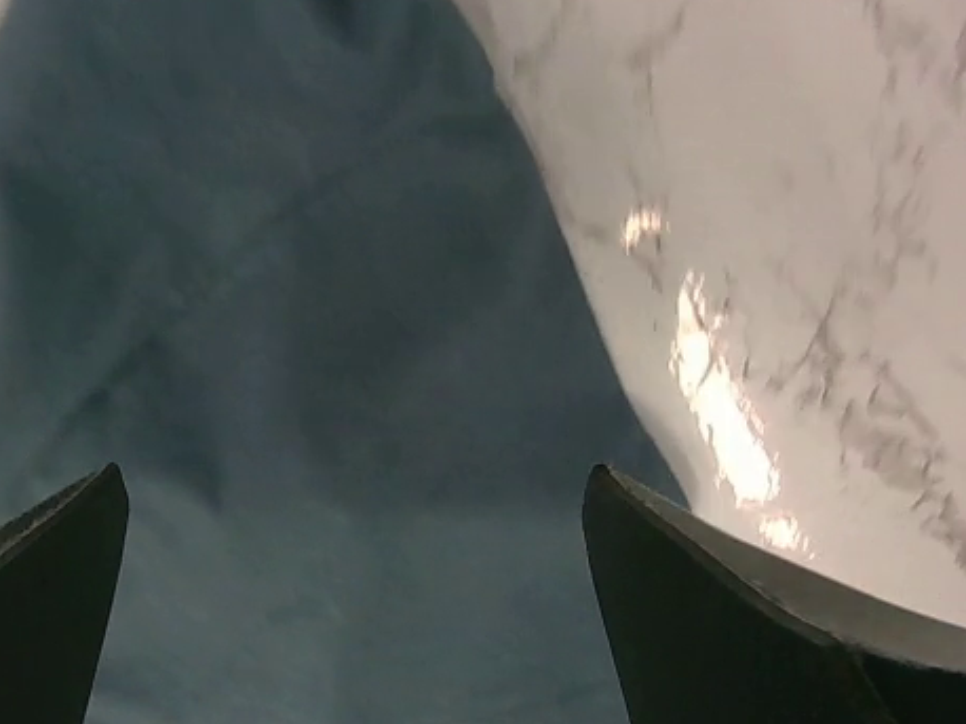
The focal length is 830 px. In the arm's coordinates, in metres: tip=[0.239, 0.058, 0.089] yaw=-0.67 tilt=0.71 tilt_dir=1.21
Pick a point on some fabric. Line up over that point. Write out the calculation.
Fabric: at (224, 241)
Going straight down, the gripper lands at: (423, 401)
Gap right in the image ~ -0.054 m
Gap up in the image ~ 0.041 m
Image right, in the arm's axes = (cos(yaw), sin(yaw)) = (cos(-0.67), sin(-0.67)) = (0.784, -0.621)
Image up, in the arm's axes = (-sin(yaw), cos(yaw)) = (0.621, 0.784)
Move = gap right * image right + gap up * image up = -0.054 * (0.784, -0.621) + 0.041 * (0.621, 0.784) = (-0.017, 0.066) m
Goal = tip + move = (0.239, 0.058) + (-0.017, 0.066) = (0.222, 0.124) m
Distance to move = sqrt((-0.017)**2 + 0.066**2) = 0.068 m
Lined up before moving (within 0.02 m)? 0.068 >= 0.02, so no
